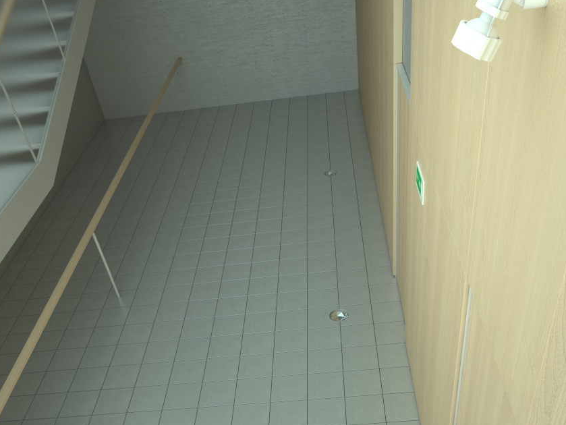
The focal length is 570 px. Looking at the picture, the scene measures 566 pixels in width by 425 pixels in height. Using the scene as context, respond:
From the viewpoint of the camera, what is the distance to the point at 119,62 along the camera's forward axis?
1132 centimetres

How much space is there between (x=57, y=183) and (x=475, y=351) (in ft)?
26.5

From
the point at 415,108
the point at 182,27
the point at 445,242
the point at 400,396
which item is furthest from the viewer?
the point at 182,27

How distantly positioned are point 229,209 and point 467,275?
5.68 meters

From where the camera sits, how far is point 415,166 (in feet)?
13.3

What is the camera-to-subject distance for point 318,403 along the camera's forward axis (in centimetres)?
465

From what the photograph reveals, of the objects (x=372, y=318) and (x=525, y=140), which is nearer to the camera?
(x=525, y=140)

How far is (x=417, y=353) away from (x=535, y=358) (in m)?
2.78

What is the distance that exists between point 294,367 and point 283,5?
24.0 ft

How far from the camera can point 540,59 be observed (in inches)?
64.2

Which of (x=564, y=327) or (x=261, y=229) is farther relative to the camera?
(x=261, y=229)

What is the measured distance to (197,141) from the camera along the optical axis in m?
10.2

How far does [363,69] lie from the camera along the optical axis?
30.8 ft

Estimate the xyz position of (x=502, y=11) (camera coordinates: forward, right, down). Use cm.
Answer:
(158, 53, -46)

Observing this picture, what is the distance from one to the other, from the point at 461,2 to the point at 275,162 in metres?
6.58

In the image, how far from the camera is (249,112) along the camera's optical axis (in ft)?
36.3

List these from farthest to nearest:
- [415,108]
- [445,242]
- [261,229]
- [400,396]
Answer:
[261,229]
[400,396]
[415,108]
[445,242]

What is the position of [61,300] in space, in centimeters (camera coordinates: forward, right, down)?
(659, -251, 97)

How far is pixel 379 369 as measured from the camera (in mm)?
4922

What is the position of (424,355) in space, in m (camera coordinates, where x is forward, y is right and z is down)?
(3.92, 1.00, 0.97)

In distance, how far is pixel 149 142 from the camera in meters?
10.5

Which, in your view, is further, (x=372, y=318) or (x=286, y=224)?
(x=286, y=224)

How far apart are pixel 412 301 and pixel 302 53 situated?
7410 millimetres
